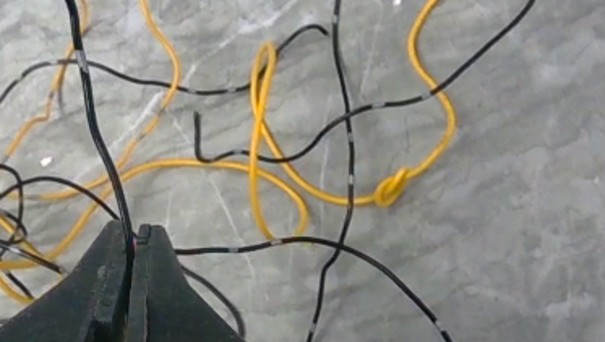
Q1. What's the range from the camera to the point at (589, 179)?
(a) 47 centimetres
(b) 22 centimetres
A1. (b)

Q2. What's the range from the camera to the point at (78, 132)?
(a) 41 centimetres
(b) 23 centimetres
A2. (b)

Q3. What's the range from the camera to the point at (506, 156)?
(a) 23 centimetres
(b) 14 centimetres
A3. (a)

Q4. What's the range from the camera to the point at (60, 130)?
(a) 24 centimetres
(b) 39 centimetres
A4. (a)

